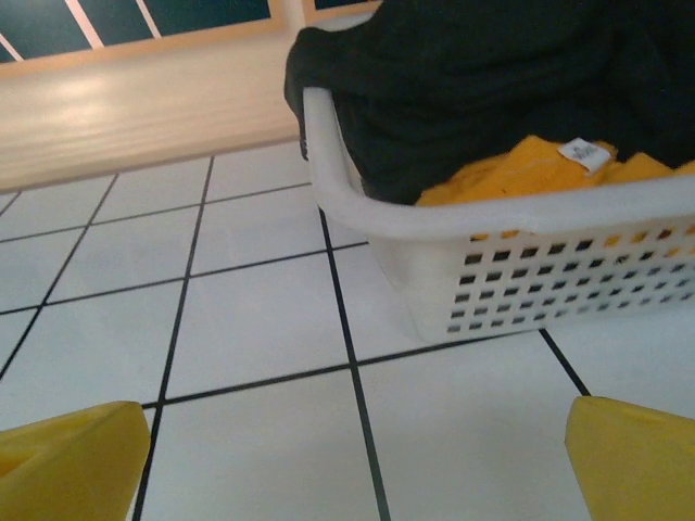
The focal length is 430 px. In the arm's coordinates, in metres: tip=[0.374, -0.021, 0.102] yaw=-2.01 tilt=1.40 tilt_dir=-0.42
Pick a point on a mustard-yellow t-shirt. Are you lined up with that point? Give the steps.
Mustard-yellow t-shirt: pixel (521, 174)
Spot straight below the gripper: below the picture
Error right in the picture ≈ 0.067 m
Error up in the picture ≈ 0.100 m
Picture right, in the arm's axes = (cos(yaw), sin(yaw)) = (cos(-2.01), sin(-2.01)) = (-0.425, -0.905)
Picture up, in the arm's axes = (-sin(yaw), cos(yaw)) = (0.905, -0.425)
Move = error right · picture right + error up · picture up = 0.067 · (-0.425, -0.905) + 0.100 · (0.905, -0.425) = (0.062, -0.103) m
Target = tip + move = (0.374, -0.021) + (0.062, -0.103) = (0.436, -0.124) m
Length of the move = √(0.062² + (-0.103)²) = 0.120 m
Lined up (within 0.02 m)? 0.120 ≥ 0.02, so no
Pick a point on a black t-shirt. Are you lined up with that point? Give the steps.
Black t-shirt: pixel (489, 87)
Spot straight below the gripper: below the picture
Error right in the picture ≈ 0.066 m
Error up in the picture ≈ 0.148 m
Picture right, in the arm's axes = (cos(yaw), sin(yaw)) = (cos(-2.01), sin(-2.01)) = (-0.425, -0.905)
Picture up, in the arm's axes = (-sin(yaw), cos(yaw)) = (0.905, -0.425)
Move = error right · picture right + error up · picture up = 0.066 · (-0.425, -0.905) + 0.148 · (0.905, -0.425) = (0.106, -0.123) m
Target = tip + move = (0.374, -0.021) + (0.106, -0.123) = (0.480, -0.144) m
Length of the move = √(0.106² + (-0.123)²) = 0.162 m
Lined up (within 0.02 m)? 0.162 ≥ 0.02, so no
